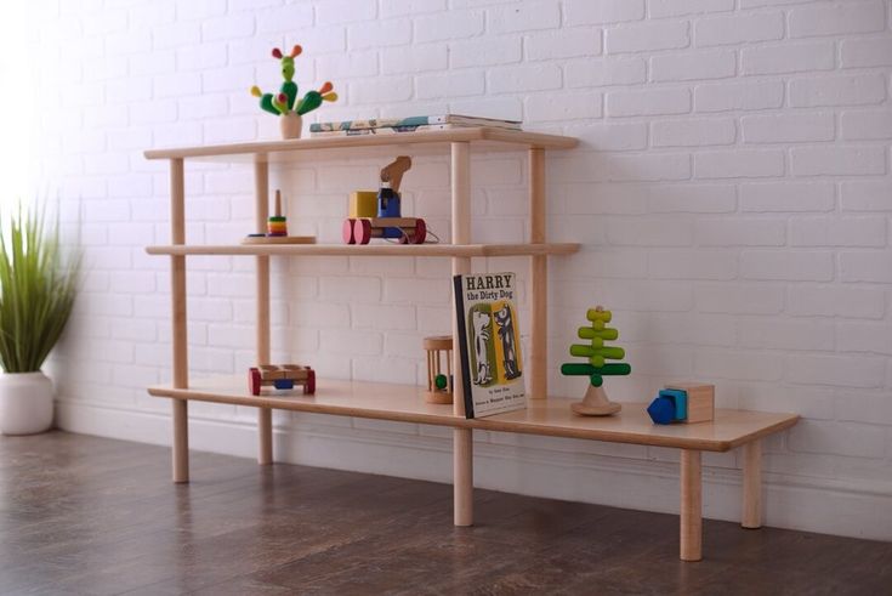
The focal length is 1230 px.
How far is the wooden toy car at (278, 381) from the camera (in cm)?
359.0
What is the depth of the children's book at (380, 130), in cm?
322.9
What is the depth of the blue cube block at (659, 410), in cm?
293.6
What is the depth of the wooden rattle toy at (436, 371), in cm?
332.0
